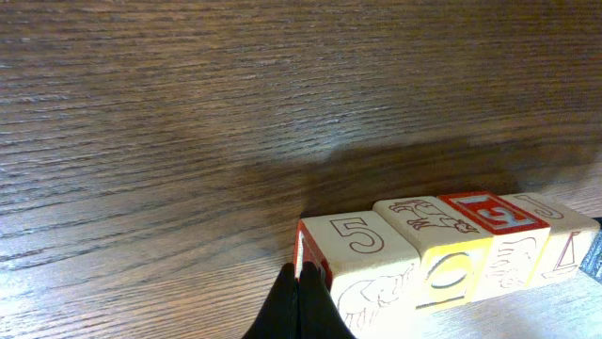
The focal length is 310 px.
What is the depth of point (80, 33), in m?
0.069
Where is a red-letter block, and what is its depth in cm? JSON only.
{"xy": [519, 231], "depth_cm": 10.6}
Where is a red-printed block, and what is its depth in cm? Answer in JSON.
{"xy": [485, 208], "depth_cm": 12.0}
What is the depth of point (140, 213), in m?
0.090
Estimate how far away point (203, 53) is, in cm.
7.9
